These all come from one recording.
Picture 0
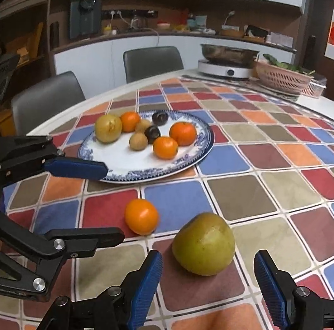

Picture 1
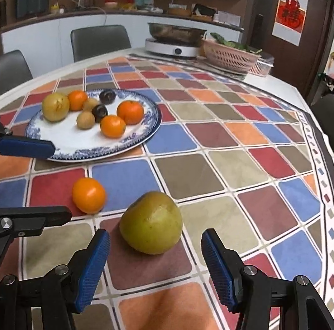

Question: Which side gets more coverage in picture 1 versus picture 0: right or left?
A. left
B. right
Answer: B

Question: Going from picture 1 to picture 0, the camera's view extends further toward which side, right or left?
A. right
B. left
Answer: B

